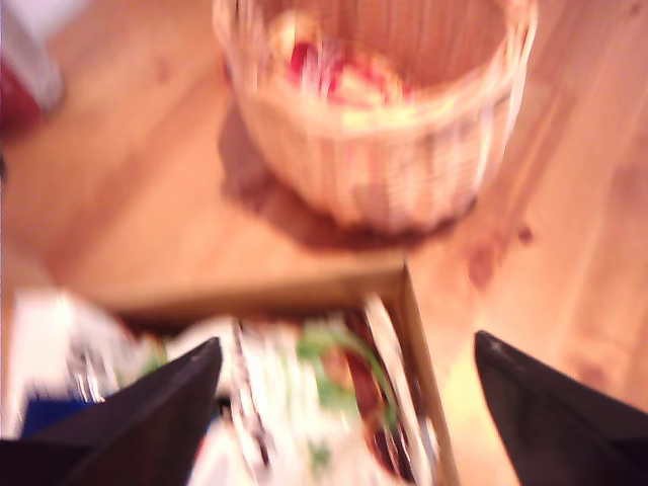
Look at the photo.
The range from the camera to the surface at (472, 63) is 0.331 m.
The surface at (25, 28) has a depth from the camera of 0.392 m.
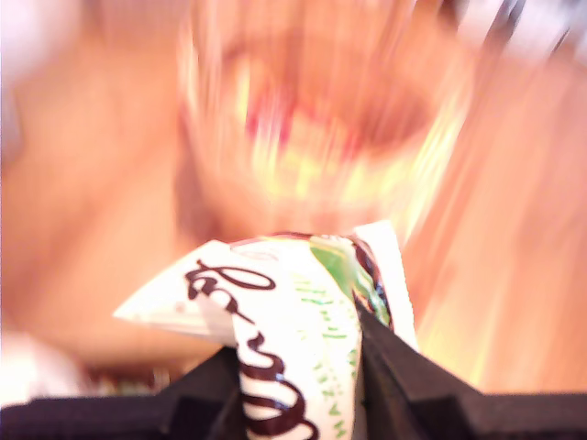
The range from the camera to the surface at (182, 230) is 0.391 m.
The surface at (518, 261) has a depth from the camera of 0.381 m.
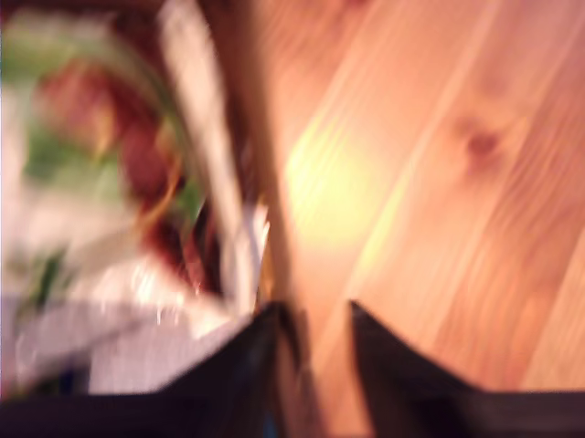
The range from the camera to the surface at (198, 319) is 0.153 m.
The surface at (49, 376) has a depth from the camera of 0.146 m.
